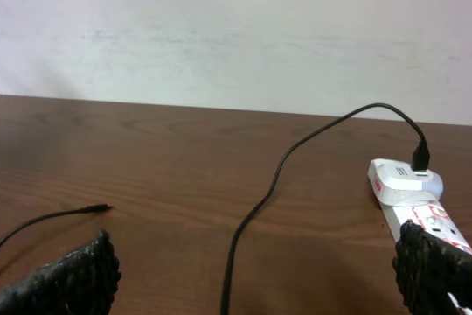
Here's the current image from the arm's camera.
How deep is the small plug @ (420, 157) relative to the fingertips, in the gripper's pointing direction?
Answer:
228 millimetres
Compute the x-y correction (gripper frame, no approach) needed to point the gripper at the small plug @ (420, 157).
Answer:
198 millimetres to the right, then 66 millimetres down
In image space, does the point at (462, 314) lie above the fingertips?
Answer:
no
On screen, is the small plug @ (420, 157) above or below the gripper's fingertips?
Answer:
above
